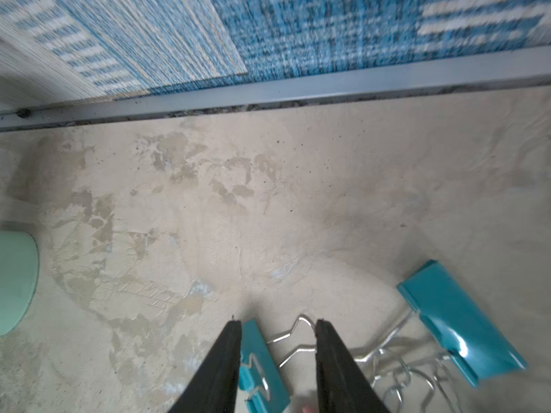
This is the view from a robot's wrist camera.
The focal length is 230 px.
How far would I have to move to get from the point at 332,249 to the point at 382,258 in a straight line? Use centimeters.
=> Around 3.1 cm.
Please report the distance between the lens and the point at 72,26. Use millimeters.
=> It's about 203 mm away.
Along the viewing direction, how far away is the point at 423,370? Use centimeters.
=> Roughly 12.7 cm.
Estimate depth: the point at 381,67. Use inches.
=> I'd say 7.3 in.
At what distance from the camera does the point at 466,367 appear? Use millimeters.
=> The point at 466,367 sits about 111 mm away.
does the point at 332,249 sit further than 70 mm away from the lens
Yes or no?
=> yes
